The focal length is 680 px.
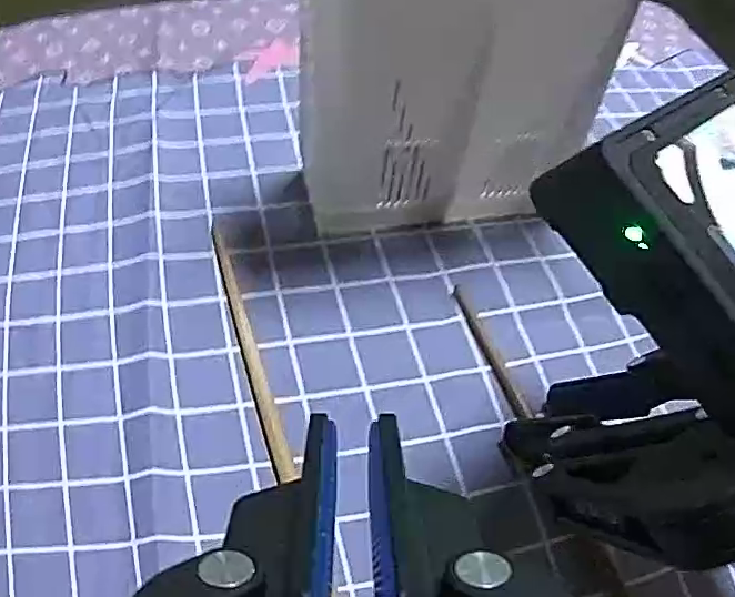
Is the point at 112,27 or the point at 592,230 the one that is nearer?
the point at 592,230

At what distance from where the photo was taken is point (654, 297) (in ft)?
0.476

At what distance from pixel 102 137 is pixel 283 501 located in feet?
1.066

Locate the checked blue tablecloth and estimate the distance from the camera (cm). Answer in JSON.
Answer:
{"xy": [66, 320], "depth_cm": 29.2}

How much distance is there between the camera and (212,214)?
13.28 inches

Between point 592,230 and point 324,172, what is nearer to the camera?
point 592,230

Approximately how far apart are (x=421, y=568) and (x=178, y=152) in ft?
1.049

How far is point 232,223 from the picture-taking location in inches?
13.20

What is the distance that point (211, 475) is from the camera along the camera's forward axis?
0.257 m

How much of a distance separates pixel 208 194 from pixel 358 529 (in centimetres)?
18.8

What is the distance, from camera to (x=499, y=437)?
0.914ft

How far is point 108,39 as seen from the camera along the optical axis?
0.426 meters

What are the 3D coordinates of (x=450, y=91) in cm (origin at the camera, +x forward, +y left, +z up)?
(27.3, -3.5, 8.5)

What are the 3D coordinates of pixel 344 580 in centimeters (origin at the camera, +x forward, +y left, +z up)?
(23.9, 0.8, -10.5)

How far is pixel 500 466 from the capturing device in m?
0.271

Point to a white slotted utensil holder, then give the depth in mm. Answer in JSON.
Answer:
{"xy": [471, 48], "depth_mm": 255}

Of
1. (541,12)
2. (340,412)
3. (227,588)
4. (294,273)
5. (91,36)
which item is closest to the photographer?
(227,588)

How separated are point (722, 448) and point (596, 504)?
0.038 meters

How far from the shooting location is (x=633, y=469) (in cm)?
17.6

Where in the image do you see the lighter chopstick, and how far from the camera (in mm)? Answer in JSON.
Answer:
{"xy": [254, 368], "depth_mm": 288}
